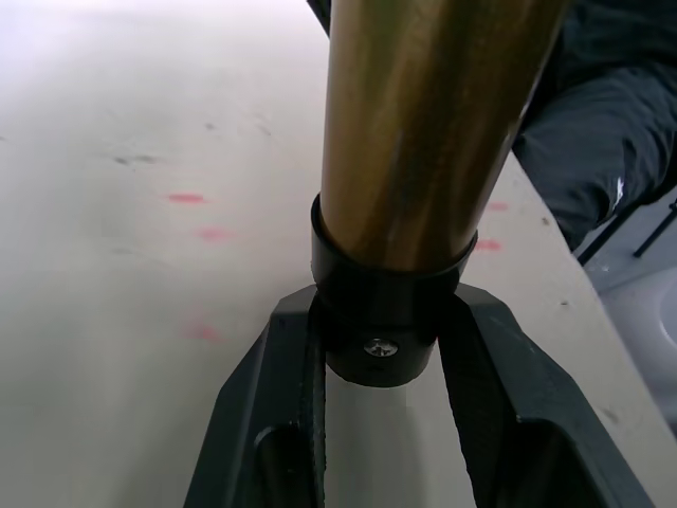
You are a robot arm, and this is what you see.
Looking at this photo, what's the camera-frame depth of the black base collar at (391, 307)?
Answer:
0.074 m
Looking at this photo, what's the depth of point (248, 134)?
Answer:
0.154 m
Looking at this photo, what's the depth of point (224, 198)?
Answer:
0.134 m
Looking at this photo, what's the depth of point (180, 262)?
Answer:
0.117 m
